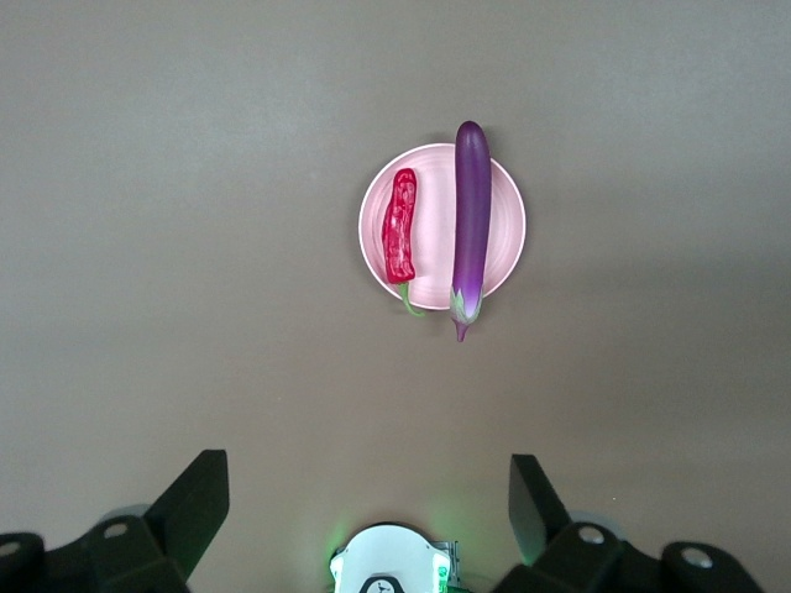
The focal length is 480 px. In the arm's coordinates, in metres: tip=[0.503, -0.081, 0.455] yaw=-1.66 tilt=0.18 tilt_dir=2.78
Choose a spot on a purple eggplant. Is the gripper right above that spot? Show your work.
Purple eggplant: pixel (473, 161)
Spot straight below the gripper: (407, 262)
Offset right in the picture ≈ 0.074 m
Offset up in the picture ≈ 0.114 m
Picture right, in the arm's axes = (cos(yaw), sin(yaw)) = (cos(-1.66), sin(-1.66)) = (-0.089, -0.996)
Picture up, in the arm's axes = (-sin(yaw), cos(yaw)) = (0.996, -0.089)
Move = offset right · picture right + offset up · picture up = 0.074 · (-0.089, -0.996) + 0.114 · (0.996, -0.089) = (0.107, -0.084) m
New position = tip + move = (0.503, -0.081) + (0.107, -0.084) = (0.610, -0.165) m
Distance to move = √(0.107² + (-0.084)²) = 0.136 m
Lined up (within 0.02 m)? 0.136 ≥ 0.02, so no
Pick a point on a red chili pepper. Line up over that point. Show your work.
Red chili pepper: pixel (397, 229)
Spot straight below the gripper: (407, 262)
Offset right in the picture ≈ -0.011 m
Offset up in the picture ≈ 0.040 m
Picture right, in the arm's axes = (cos(yaw), sin(yaw)) = (cos(-1.66), sin(-1.66)) = (-0.089, -0.996)
Picture up, in the arm's axes = (-sin(yaw), cos(yaw)) = (0.996, -0.089)
Move = offset right · picture right + offset up · picture up = -0.011 · (-0.089, -0.996) + 0.040 · (0.996, -0.089) = (0.041, 0.007) m
New position = tip + move = (0.503, -0.081) + (0.041, 0.007) = (0.544, -0.074) m
Distance to move = √(0.041² + 0.007²) = 0.042 m
Lined up before the move (within 0.02 m)? 0.042 ≥ 0.02, so no
